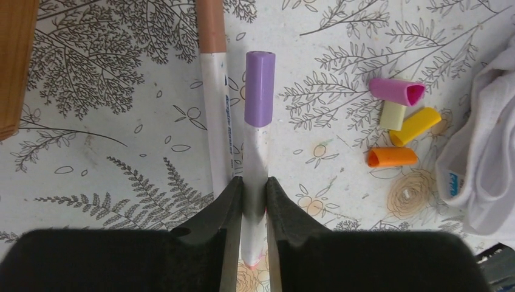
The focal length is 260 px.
Starting from the middle of the photo, should the arm slide right or left to avoid the white cloth at pixel 480,148?
Left
Suppose a hand presses on the camera-view right side of the purple pen cap at pixel 399,91 and shoves it sideways; will the purple pen cap at pixel 399,91 go away from the gripper or toward the gripper?
Toward the gripper
